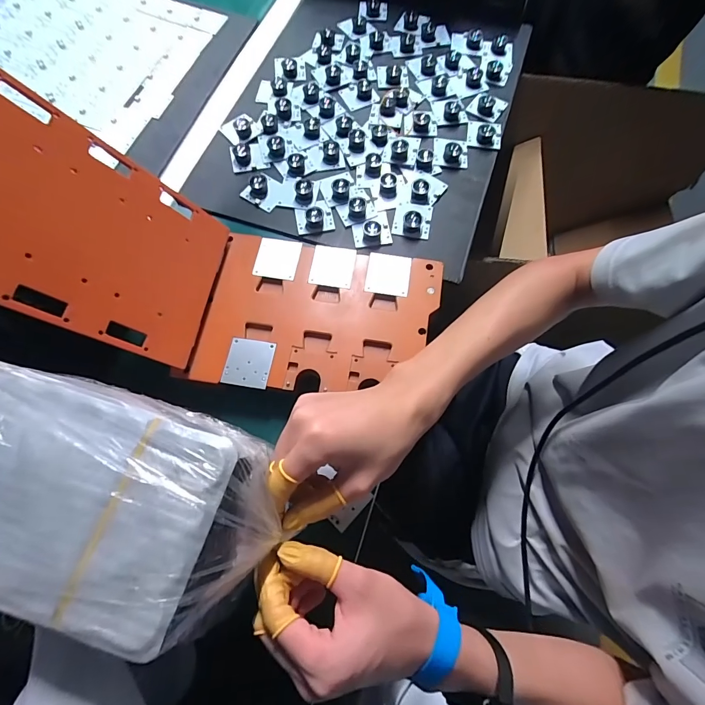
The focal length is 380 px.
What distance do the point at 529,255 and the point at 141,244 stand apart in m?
0.721

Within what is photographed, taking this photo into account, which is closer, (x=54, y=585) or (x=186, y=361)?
(x=54, y=585)

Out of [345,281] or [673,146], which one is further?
[673,146]

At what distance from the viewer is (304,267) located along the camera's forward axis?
402 millimetres

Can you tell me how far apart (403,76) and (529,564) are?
651 mm

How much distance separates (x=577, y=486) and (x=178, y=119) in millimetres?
662

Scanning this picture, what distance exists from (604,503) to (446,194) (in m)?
0.373

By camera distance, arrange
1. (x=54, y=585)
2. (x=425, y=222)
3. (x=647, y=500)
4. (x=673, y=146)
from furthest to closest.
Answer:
(x=673, y=146) > (x=425, y=222) > (x=647, y=500) > (x=54, y=585)

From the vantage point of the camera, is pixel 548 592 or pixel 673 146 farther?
pixel 673 146

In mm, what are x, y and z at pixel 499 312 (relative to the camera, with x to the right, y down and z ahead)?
(134, -36, 343)

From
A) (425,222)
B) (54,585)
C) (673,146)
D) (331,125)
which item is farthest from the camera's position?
(673,146)

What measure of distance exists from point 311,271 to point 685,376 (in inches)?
13.13

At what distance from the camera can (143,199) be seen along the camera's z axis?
1.104ft

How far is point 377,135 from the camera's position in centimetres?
48.6

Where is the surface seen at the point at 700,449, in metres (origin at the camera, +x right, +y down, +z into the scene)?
(0.234, 0.065, 0.254)

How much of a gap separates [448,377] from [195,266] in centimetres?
26.3

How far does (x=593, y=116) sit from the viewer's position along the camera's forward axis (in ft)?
2.385

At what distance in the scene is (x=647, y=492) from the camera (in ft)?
0.994

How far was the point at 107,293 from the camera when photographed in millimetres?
307

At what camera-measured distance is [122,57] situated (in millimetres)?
533

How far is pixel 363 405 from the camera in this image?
0.910 feet

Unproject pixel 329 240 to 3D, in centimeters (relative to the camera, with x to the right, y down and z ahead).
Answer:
(-2.8, -13.4, 44.8)

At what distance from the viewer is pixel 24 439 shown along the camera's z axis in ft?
0.642
